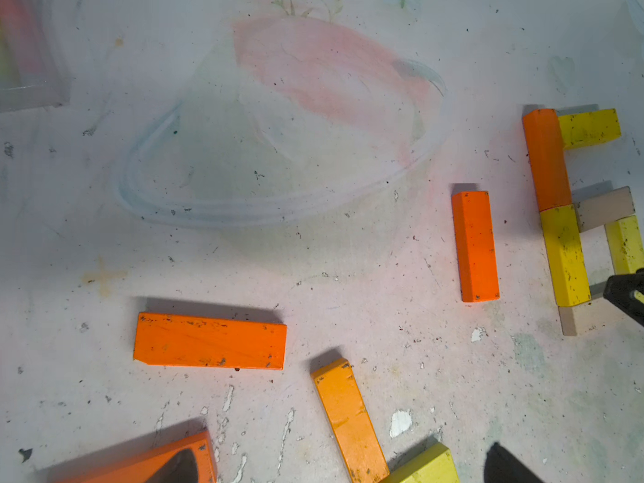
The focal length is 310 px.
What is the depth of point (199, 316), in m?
0.206
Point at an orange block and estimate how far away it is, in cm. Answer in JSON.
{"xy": [173, 339], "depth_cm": 18.8}
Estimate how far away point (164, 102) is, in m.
0.205
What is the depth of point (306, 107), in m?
0.235
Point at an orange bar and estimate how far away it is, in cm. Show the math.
Pixel: (473, 225)
Edge pixels: (457, 248), (493, 244)
Apparent span = sqrt((493 - 457)**2 + (248 - 244)**2) = 36 px
Physical span ~ 3.2 cm
Depth = focal length * physical span / apparent span = 310 * 3.2 / 36 = 27.6 cm
